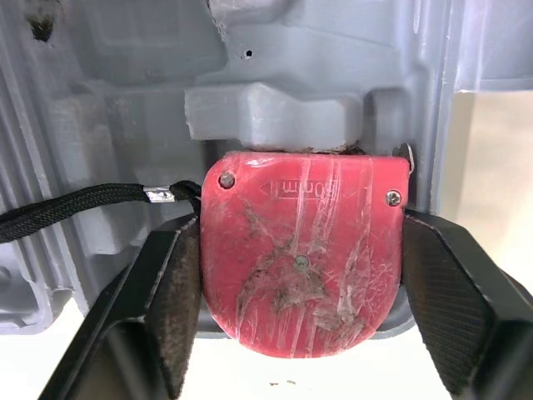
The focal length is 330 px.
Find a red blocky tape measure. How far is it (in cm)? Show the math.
Location: (302, 228)
Edge pixels: (299, 356), (306, 154)
Size in pixels = √((306 - 299)² + (356 - 154)²) = 202 px
True size ≈ 5.6 cm
Depth = focal length · true size / size in pixels = 330 · 5.6 / 202 = 9.1 cm
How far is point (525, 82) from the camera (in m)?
0.084
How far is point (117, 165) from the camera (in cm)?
10.4
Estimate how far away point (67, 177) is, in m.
0.102
